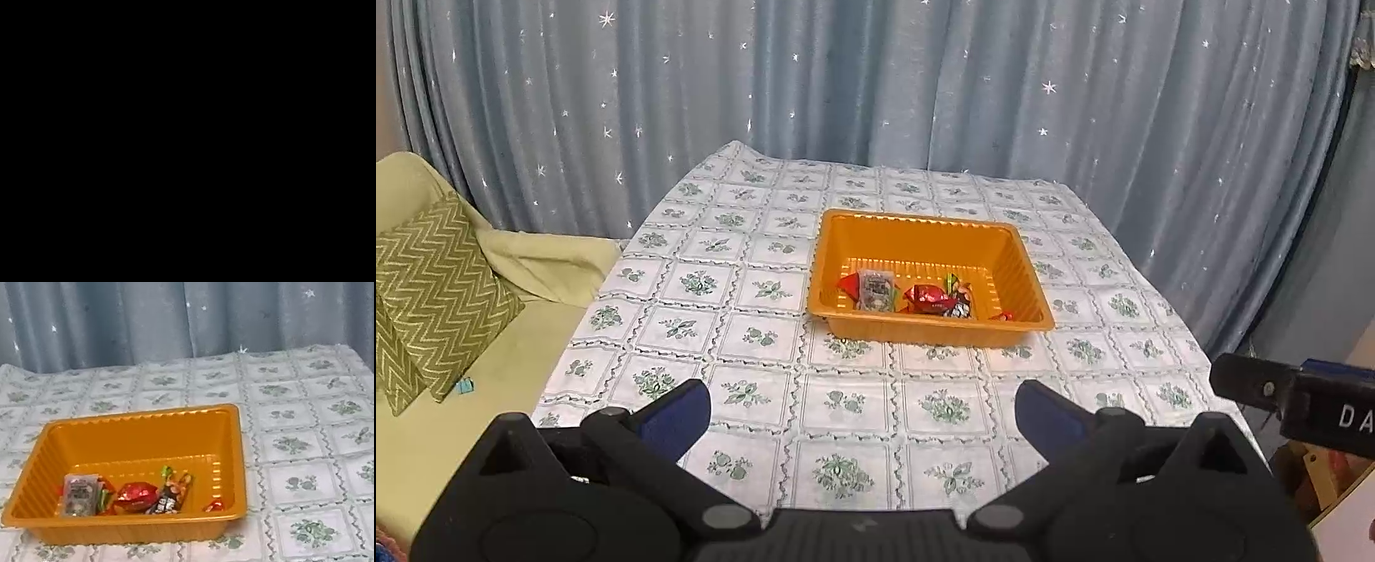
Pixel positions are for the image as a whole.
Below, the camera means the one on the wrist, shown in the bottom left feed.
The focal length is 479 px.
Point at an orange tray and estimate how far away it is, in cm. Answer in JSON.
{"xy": [124, 434], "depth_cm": 65.8}
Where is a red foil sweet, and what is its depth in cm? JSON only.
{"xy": [138, 494], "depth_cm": 55.8}
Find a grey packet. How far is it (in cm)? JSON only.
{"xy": [79, 494], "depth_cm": 56.6}
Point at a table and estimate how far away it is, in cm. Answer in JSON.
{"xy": [367, 526], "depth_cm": 51.5}
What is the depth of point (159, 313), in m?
0.945
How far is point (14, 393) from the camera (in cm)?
93.1
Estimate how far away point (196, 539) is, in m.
0.533
